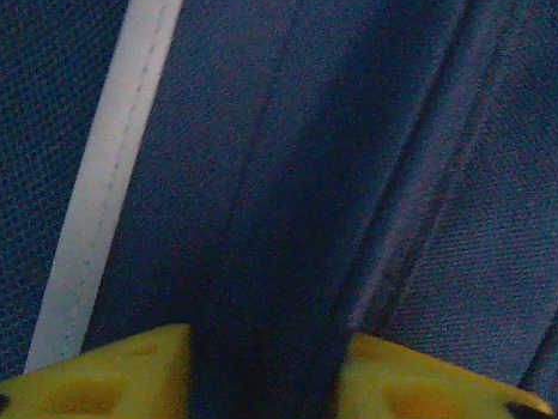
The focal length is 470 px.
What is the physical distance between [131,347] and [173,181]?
1.19 inches

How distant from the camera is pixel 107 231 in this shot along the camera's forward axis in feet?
0.279

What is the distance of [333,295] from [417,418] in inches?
0.89

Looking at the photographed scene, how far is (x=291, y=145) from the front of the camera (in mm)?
89

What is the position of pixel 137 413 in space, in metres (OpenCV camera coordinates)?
(-0.019, 0.027, 0.061)

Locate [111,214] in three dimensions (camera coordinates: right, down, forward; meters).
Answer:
(-0.031, 0.001, 0.085)

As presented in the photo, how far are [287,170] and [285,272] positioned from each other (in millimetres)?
19

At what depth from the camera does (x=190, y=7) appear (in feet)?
0.265

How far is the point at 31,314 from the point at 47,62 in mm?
51

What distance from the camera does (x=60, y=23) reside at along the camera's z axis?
0.088 m

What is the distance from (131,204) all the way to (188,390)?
3.7cm

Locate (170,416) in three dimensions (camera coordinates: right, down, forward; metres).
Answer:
(-0.017, 0.032, 0.074)

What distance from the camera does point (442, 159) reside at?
0.085 metres

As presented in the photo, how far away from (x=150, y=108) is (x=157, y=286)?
3.4cm

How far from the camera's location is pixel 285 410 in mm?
87

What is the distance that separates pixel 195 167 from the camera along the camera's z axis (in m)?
0.087

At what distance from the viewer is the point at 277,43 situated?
8.6 centimetres

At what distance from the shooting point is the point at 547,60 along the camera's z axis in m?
0.092
